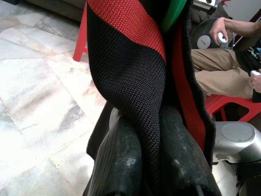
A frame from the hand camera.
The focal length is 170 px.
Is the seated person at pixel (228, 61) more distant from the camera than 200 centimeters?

no

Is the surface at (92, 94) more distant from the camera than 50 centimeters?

yes

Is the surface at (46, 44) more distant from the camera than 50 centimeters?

yes

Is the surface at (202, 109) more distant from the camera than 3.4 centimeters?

yes

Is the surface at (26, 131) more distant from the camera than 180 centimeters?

no

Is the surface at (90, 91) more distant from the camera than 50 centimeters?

yes

